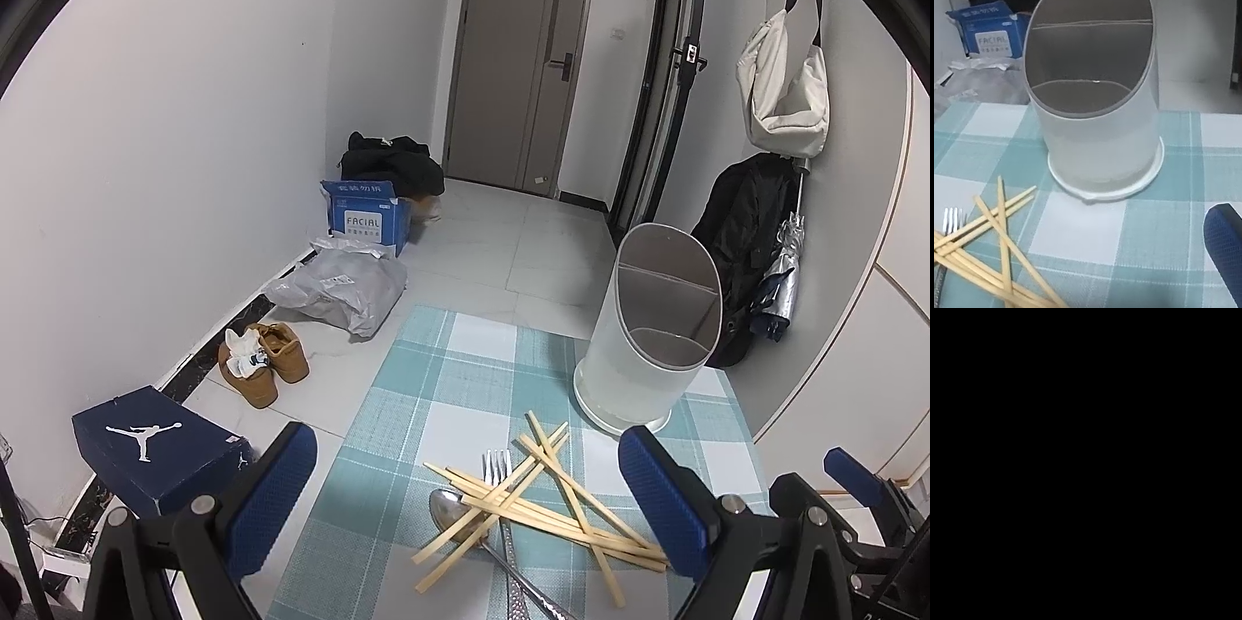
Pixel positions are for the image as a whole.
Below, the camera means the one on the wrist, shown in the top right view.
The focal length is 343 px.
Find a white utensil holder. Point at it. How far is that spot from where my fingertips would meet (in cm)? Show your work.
Where the fingertips would meet: at (1065, 199), depth ≈ 12.9 cm
White utensil holder: at (1098, 99), depth ≈ 25.4 cm
Ahead = object depth - fingertip depth = 25.4 - 12.9 = 12.5 cm
Right of the fingertips ≈ 2.6 cm
Down from the fingertips ≈ -4.1 cm
Distance = √(ahead² + right² + down²) = √(12.5² + 2.6² + (-4.1)²) = 13.4 cm
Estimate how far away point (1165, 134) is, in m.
0.363
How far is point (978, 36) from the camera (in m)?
1.391
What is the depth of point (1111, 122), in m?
0.245
